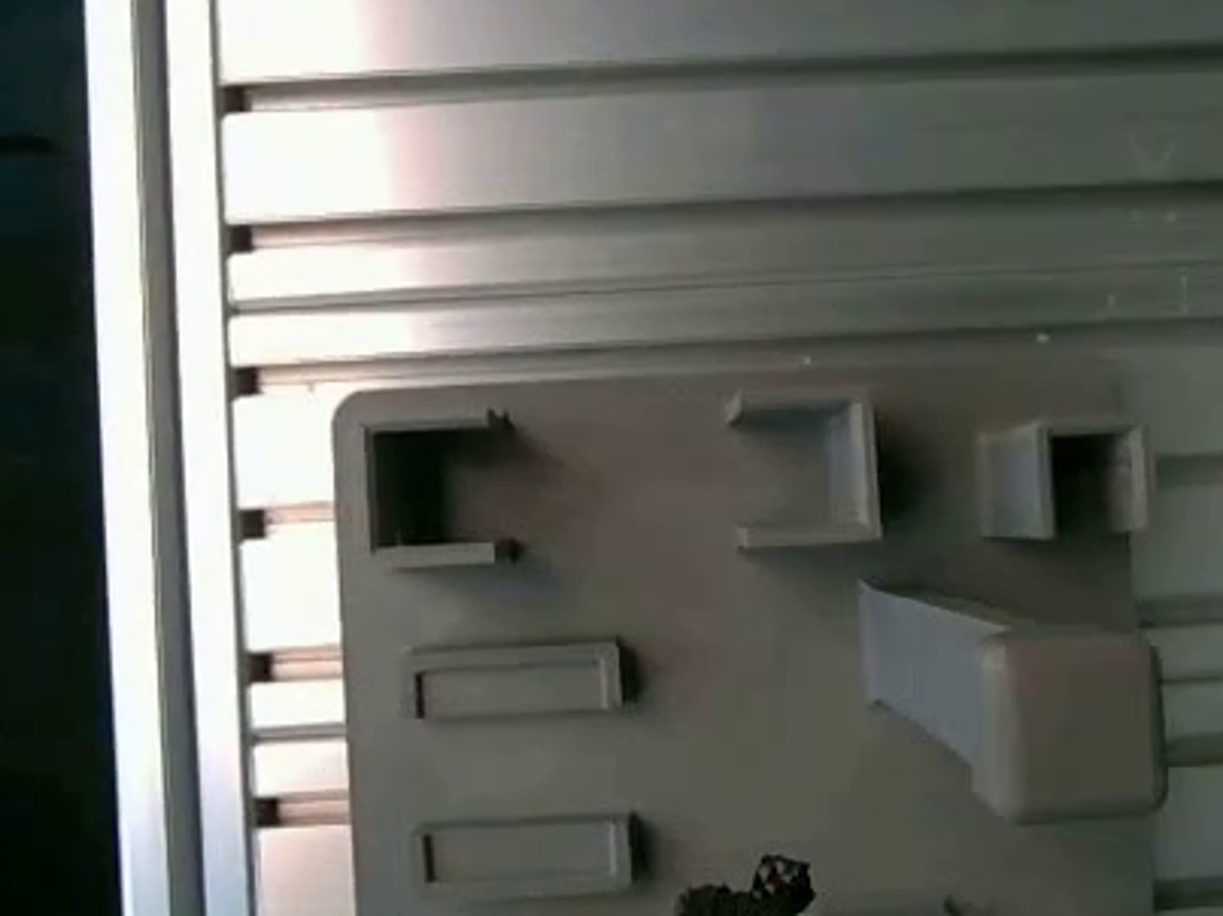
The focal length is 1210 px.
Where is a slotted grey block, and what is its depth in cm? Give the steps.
Location: (1045, 708)
Endpoints: (989, 804), (1026, 623)
Size in the image = sqrt((1026 - 989)**2 + (804 - 623)**2) = 185 px
Physical size ~ 3.0 cm
Distance from the camera = focal length * physical size / size in the image = 1210 * 3.0 / 185 = 19.6 cm
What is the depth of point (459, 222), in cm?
33.6
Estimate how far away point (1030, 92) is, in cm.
34.1
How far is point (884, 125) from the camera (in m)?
0.339
